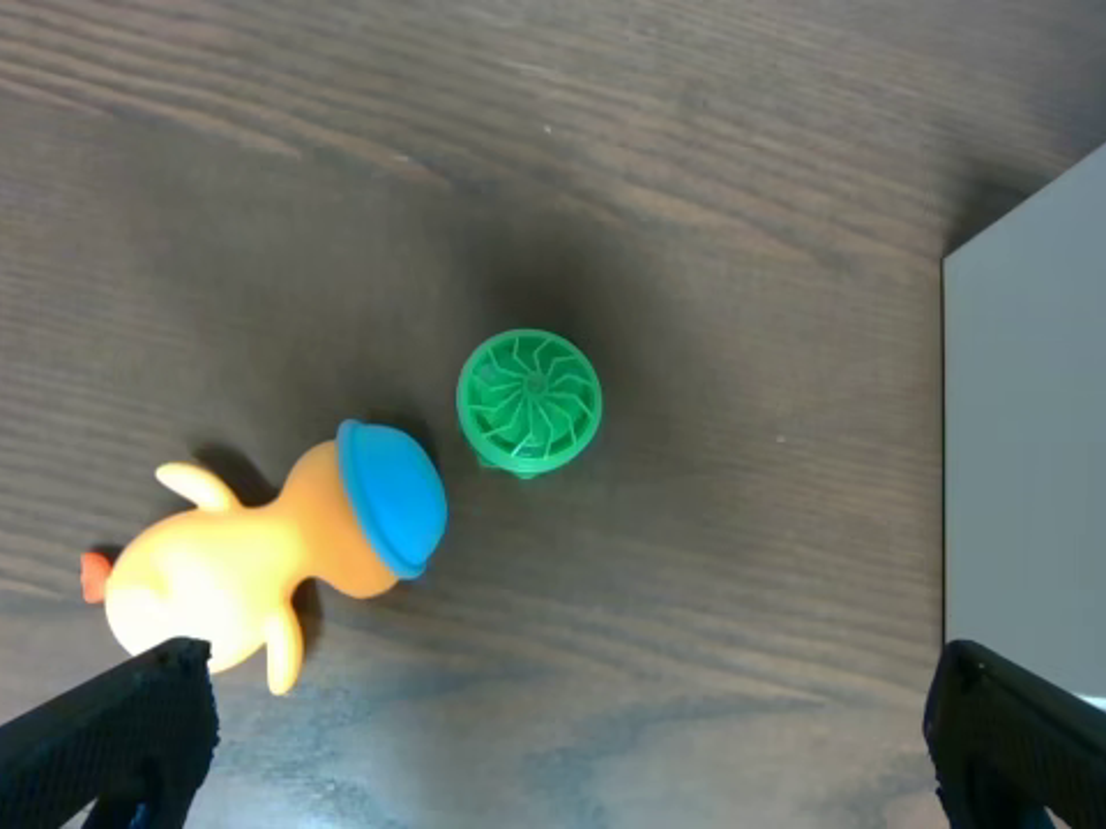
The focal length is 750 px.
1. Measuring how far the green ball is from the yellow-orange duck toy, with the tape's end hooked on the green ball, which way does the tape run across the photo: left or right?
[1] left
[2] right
1
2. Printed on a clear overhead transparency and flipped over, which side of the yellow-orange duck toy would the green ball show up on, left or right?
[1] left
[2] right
1
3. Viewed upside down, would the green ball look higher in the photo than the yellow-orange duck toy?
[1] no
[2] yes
1
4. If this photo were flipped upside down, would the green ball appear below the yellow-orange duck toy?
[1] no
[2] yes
2
